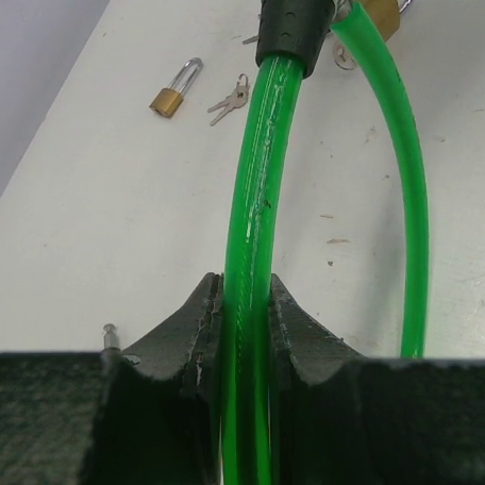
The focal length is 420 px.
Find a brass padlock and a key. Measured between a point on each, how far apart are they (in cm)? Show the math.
Brass padlock: at (168, 99), depth ≈ 42.8 cm
Key: at (237, 99), depth ≈ 39.1 cm
Offset in the image plane ≈ 7.3 cm
Depth offset = 42.8 - 39.1 = 3.7 cm
Distance = √(offset in the image plane² + depth offset²) = √(7.3² + 3.7²) = 8.2 cm
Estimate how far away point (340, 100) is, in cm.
33.5
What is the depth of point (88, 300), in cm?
38.7
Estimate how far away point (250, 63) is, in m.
0.406
